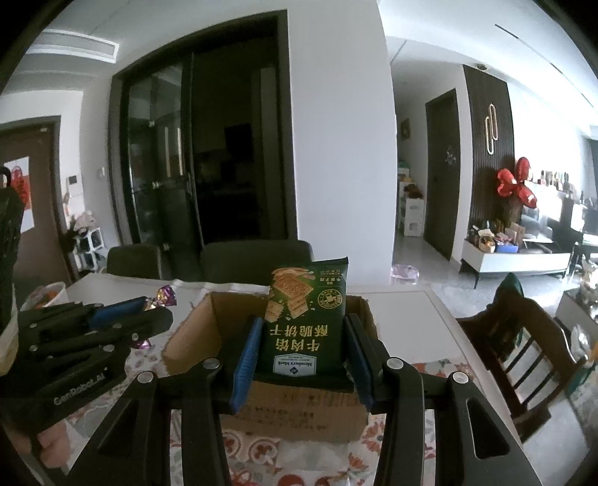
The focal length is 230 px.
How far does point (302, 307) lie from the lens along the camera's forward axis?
4.69 inches

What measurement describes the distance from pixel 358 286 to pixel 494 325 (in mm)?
431

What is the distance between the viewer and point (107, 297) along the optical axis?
587 mm

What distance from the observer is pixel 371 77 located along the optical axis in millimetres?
991

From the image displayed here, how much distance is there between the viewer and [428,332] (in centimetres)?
42.1

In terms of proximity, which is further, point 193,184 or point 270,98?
point 193,184

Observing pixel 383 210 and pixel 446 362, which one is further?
pixel 383 210

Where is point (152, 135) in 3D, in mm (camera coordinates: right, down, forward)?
(-1163, -949, 1321)

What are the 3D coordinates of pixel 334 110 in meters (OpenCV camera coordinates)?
(0.177, -0.825, 1.101)

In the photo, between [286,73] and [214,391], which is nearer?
[214,391]

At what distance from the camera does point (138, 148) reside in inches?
53.60

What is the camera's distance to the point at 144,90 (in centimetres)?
115.2

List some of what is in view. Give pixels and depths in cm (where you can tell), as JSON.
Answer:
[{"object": "green cracker packet", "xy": [305, 318], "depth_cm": 11.4}, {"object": "wooden chair", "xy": [522, 351]}, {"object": "bowl", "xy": [48, 295]}]

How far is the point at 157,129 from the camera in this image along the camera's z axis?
1.302m

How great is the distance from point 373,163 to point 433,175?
7.290ft

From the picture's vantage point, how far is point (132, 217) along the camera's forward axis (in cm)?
156.3

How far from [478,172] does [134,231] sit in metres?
3.340

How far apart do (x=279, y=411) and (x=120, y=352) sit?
18.2 centimetres
